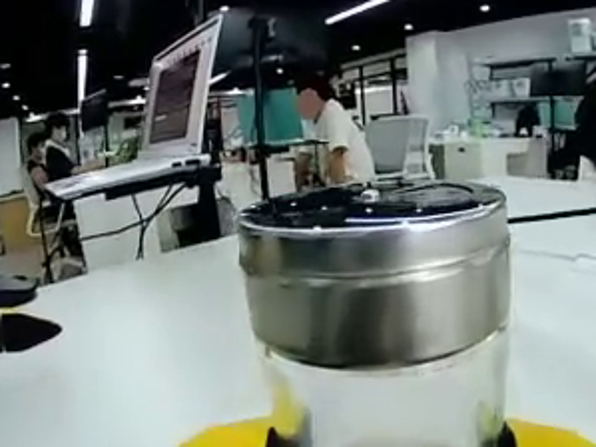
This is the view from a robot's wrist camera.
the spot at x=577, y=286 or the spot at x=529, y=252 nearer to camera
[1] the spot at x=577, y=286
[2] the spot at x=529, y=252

1

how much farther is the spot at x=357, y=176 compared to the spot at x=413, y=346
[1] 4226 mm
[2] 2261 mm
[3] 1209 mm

2

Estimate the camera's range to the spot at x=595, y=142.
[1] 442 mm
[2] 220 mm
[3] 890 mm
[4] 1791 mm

3

